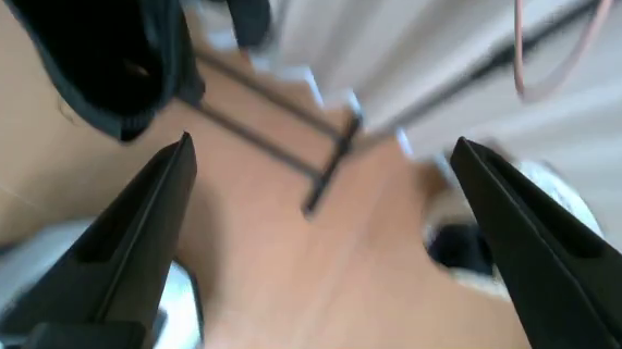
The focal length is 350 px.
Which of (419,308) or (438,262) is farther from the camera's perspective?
(419,308)

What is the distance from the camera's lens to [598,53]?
2.038ft

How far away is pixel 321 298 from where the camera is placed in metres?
1.172

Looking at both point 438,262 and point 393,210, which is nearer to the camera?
point 438,262

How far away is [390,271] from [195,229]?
667mm

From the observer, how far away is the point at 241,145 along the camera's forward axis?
3.910ft

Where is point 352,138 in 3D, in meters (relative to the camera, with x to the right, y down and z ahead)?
(0.145, -0.129, 1.269)

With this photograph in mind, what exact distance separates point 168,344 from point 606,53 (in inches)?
41.47

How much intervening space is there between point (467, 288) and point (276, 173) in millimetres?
795

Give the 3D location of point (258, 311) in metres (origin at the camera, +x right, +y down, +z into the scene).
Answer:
(-0.167, 0.433, 1.124)

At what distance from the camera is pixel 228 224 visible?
1.143m

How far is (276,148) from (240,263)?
398mm

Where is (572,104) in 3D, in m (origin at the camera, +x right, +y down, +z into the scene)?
(0.529, -0.142, 0.730)

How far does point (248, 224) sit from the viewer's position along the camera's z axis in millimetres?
1157

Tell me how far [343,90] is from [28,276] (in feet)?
3.312

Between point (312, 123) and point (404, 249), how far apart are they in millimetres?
548

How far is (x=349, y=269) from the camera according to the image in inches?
47.46

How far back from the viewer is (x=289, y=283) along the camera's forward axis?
1.157 meters

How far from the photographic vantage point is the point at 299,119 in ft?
4.101

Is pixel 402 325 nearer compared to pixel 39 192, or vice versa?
pixel 39 192

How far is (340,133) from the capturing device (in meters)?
1.271
